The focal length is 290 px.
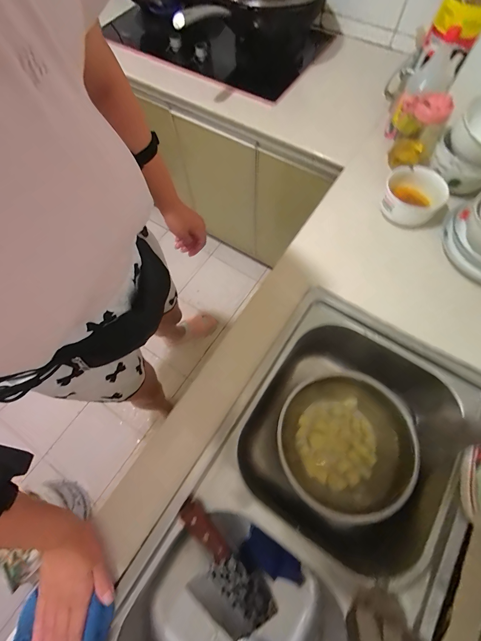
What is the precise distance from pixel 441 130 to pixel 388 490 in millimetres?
784

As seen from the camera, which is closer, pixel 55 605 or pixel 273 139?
pixel 55 605

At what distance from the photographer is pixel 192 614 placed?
20.46 inches

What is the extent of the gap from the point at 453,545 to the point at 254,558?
346 millimetres

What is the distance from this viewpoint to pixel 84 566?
400mm

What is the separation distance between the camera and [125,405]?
1204 mm

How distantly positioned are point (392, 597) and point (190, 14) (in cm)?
110.8

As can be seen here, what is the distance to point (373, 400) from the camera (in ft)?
2.138

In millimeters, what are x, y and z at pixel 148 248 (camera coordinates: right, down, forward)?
(-163, -127, 508)

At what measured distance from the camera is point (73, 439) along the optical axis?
113.5cm

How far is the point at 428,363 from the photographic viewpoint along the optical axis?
53.9 centimetres

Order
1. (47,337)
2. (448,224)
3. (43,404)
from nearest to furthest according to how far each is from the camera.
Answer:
(47,337) → (448,224) → (43,404)

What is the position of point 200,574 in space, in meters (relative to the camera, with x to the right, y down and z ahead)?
(-0.078, 0.494, 0.556)

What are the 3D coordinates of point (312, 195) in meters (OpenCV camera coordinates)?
(0.258, -0.449, 1.029)

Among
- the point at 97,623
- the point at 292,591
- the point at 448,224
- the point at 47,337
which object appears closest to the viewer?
the point at 47,337

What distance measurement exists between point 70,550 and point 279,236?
1.148 m

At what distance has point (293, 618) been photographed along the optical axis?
0.524 metres

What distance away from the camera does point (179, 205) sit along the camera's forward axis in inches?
22.35

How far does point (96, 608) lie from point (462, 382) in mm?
673

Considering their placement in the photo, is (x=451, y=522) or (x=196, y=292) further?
(x=196, y=292)

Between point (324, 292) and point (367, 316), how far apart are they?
0.321ft

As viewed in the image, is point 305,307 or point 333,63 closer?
point 305,307

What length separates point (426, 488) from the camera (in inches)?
23.57
